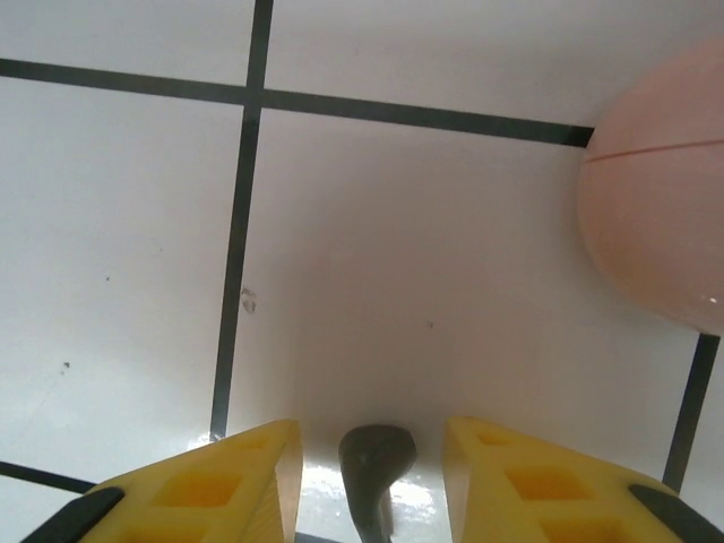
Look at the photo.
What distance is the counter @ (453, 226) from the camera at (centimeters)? 9.3
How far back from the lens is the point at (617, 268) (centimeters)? 8.0
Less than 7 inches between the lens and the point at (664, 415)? Yes
